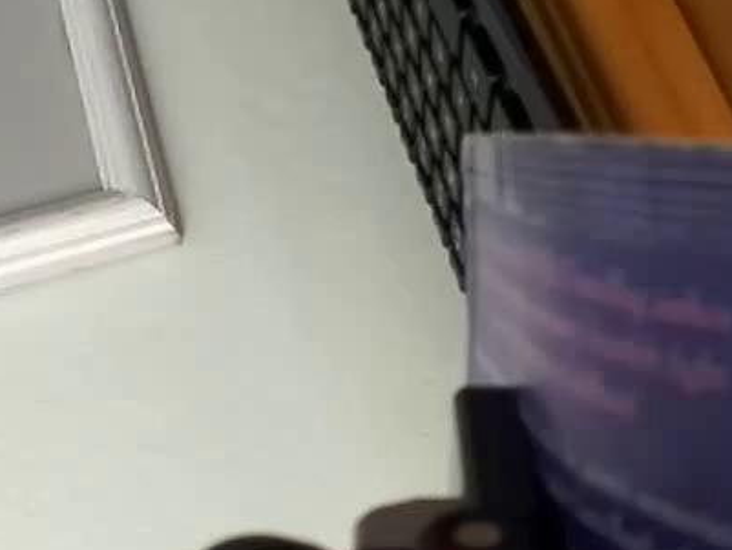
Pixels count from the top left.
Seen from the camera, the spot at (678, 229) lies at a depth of 12 centimeters.
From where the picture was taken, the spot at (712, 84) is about 34 centimeters away.
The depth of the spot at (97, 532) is 56 centimeters.
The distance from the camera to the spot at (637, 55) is 34 centimeters.
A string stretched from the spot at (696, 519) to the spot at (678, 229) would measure 3 centimeters.
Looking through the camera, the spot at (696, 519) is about 12 centimeters away.
